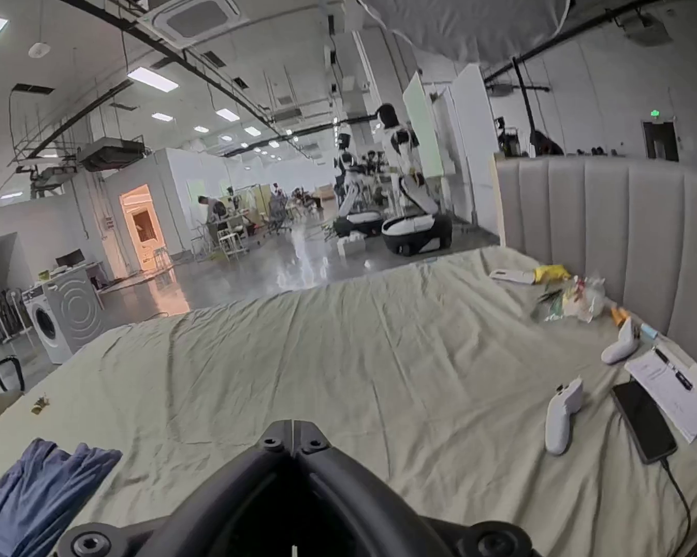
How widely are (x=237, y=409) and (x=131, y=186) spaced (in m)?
8.075

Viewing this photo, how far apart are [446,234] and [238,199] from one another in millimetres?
5420

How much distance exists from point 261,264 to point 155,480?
4.115 m

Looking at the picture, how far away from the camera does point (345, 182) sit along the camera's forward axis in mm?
4022

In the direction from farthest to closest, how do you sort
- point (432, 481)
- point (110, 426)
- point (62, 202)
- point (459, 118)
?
point (62, 202) → point (459, 118) → point (110, 426) → point (432, 481)

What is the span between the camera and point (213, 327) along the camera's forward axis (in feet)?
3.037

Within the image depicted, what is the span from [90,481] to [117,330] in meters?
1.080

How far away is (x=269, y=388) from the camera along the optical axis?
22.03 inches

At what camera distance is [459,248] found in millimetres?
2858

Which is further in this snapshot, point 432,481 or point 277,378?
point 277,378

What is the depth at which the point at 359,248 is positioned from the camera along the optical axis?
11.877 feet

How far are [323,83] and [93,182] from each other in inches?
264.64

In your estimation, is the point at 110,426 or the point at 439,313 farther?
the point at 439,313

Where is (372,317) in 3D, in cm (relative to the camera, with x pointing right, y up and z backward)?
(6.7, -10.3, -79.5)

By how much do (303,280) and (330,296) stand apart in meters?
2.157

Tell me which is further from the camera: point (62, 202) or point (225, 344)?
point (62, 202)

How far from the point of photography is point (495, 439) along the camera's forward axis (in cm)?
35.3

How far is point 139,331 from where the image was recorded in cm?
103.4

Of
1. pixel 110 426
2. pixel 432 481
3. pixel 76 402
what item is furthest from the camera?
pixel 76 402

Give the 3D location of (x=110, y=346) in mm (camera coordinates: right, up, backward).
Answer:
(-979, -274, -922)

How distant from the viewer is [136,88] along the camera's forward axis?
15.431 ft

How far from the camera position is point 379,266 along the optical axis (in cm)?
291.6

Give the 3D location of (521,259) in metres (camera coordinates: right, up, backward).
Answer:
(0.622, 0.076, -0.954)
